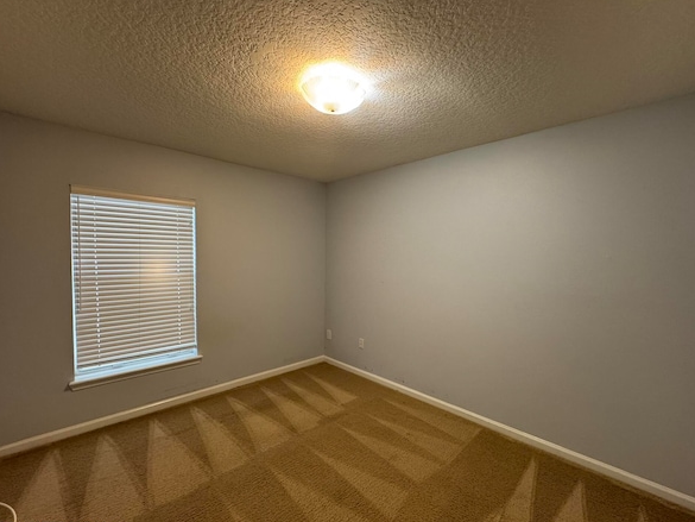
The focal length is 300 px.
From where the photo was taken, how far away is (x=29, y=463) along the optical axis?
1.99 metres

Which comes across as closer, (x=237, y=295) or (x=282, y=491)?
(x=282, y=491)

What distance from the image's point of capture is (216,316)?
3.04 meters

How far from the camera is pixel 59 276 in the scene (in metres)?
2.25

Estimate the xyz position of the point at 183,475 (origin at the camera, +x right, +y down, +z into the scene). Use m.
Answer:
(-1.05, 1.37, 1.87)

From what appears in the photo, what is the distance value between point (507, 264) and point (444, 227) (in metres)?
0.64

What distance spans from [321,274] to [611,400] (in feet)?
9.96

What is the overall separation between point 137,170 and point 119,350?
4.98 ft

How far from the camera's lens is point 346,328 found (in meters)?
3.69

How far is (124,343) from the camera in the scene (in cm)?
253

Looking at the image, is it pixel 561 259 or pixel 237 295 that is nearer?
pixel 561 259

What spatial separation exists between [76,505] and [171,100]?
7.91ft

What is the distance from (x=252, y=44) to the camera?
1.40 m

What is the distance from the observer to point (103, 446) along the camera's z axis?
85.4 inches

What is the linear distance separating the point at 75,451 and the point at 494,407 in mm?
3184

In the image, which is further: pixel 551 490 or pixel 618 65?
pixel 551 490

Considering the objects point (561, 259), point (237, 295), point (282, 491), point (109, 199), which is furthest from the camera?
point (237, 295)

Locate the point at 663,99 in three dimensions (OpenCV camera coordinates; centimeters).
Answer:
(187, -95, 173)

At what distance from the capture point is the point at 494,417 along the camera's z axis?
240cm

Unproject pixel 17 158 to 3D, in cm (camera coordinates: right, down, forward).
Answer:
(-226, -69, 211)

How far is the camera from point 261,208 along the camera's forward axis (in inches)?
132

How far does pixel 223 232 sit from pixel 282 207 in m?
0.75

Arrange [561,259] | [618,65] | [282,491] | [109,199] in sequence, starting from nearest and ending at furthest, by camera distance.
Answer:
[618,65] < [282,491] < [561,259] < [109,199]
